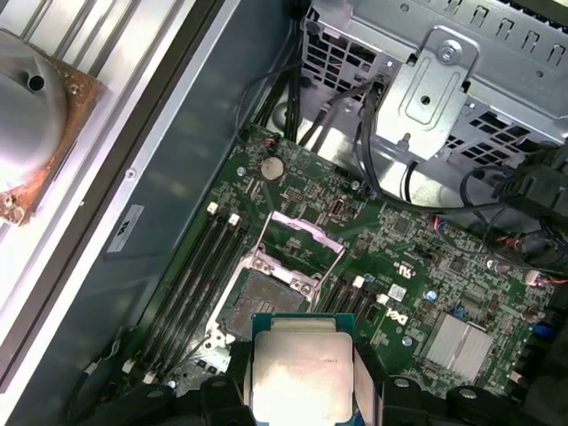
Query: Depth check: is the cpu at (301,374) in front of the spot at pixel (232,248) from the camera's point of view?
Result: yes
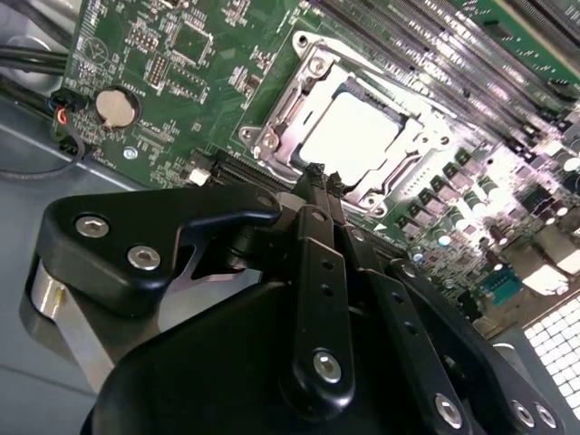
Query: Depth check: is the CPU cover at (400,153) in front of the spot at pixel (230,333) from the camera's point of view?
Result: no
